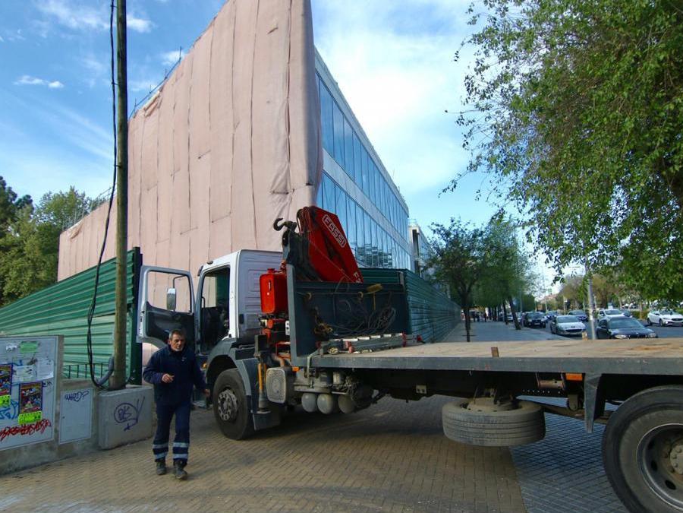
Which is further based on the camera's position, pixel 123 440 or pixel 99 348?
pixel 99 348

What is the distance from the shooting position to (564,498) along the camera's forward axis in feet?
14.1

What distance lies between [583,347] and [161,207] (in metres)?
16.2

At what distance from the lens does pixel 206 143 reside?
15224 mm

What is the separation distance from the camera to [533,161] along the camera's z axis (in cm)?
793

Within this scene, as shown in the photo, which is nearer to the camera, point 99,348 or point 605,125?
point 605,125

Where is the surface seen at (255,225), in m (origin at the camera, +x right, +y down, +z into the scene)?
(-2.28, -0.82, 12.78)

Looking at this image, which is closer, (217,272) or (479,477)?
(479,477)

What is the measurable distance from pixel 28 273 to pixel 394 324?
3041cm

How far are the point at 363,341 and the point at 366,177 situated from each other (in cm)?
1677

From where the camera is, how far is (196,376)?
18.6 ft

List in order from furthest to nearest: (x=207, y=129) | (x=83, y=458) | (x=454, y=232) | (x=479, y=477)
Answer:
(x=454, y=232) → (x=207, y=129) → (x=83, y=458) → (x=479, y=477)

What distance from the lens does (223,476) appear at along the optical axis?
5.18m

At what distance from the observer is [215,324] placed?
7715 mm

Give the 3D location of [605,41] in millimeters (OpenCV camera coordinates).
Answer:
(3482, -2831, 6477)

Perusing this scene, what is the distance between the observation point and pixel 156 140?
60.9ft

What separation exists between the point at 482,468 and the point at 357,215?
14.2 meters

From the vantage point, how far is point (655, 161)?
6433mm

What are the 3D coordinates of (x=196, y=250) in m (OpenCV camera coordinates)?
(-4.63, -0.19, 15.39)

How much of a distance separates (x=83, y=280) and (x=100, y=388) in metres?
4.01

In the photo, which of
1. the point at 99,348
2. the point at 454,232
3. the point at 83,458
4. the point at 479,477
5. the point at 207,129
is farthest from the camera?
the point at 454,232

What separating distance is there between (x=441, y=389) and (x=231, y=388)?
3.00 meters

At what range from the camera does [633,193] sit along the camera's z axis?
6546 millimetres
